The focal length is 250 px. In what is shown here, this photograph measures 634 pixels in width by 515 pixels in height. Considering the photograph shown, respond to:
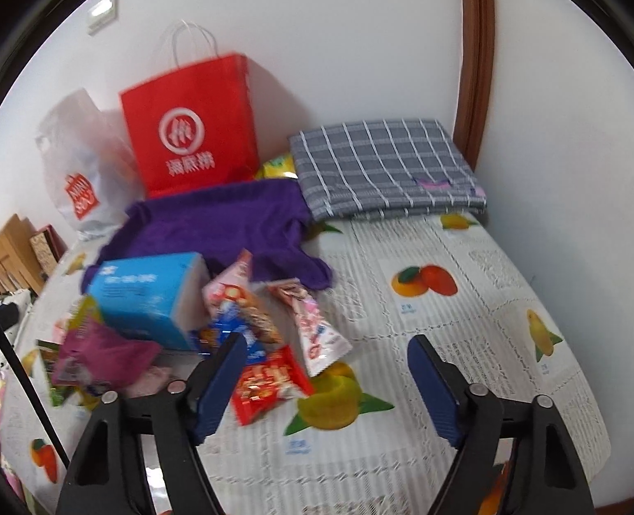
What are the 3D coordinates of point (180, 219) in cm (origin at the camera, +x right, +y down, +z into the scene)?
(-24.7, -7.0, 40.7)

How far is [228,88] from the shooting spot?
1.051ft

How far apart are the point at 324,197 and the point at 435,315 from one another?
0.223 m

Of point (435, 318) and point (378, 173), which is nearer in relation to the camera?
point (435, 318)

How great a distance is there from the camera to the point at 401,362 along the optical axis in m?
0.202

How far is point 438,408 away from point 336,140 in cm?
47.0

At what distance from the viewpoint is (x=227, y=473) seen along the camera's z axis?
0.130 meters

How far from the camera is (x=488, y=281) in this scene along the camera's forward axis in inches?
10.37

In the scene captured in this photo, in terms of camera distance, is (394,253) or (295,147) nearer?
(394,253)

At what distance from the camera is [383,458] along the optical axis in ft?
0.453

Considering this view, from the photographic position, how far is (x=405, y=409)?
168 mm

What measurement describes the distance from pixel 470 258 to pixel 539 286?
0.745 ft

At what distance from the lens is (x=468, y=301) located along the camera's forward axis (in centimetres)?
24.5

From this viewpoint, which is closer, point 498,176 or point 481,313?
point 481,313

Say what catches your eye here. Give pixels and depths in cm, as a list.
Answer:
- blue box [145, 294]: 20.0 cm
- red packet [268, 384]: 17.2 cm
- pink-white packet [318, 331]: 20.2 cm

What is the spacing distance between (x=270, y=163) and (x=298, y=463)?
455 mm

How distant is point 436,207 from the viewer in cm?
38.0

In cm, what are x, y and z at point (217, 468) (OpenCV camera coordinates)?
(-7.8, 15.9, 13.2)
